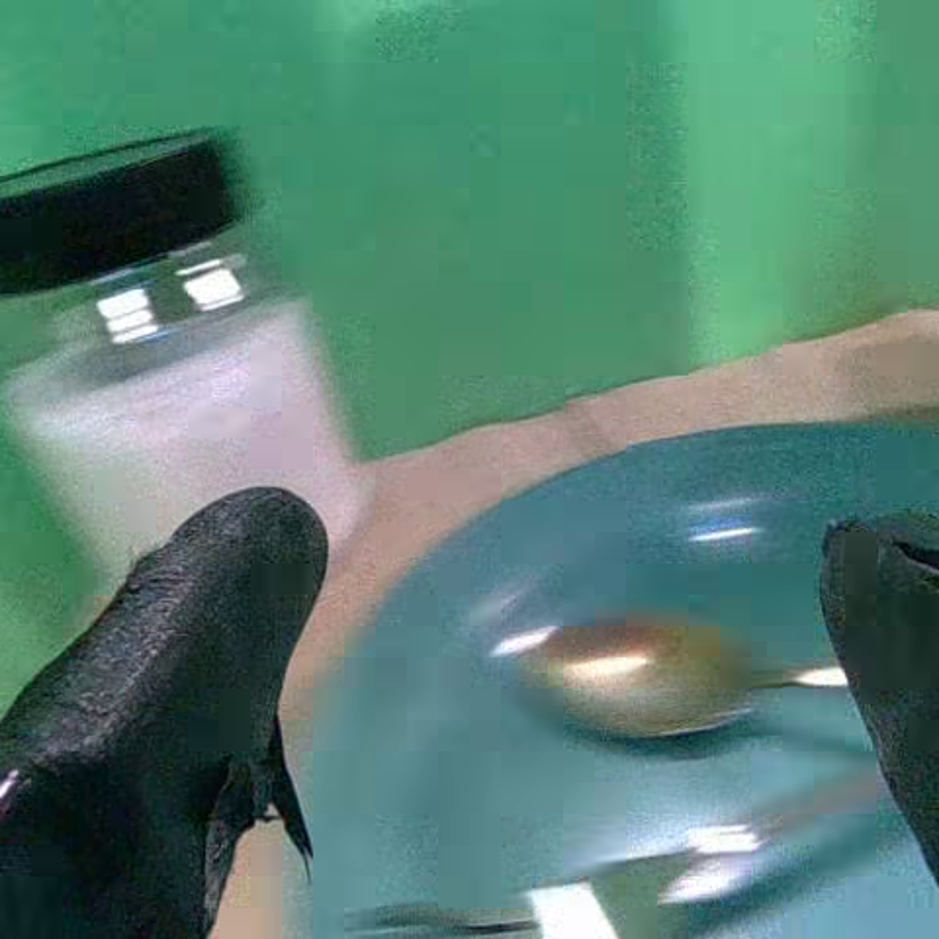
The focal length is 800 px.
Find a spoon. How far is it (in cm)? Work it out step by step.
Position in the image: (638, 673)
Edges: (682, 619), (682, 732)
Apparent size = 732 - 619 = 113 px
True size: about 3.1 cm
Depth = focal length * true size / apparent size = 800 * 3.1 / 113 = 21.9 cm
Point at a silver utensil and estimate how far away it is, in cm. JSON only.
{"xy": [642, 898], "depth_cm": 16.8}
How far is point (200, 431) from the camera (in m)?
0.263
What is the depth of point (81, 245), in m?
0.228
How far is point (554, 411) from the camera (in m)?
0.391
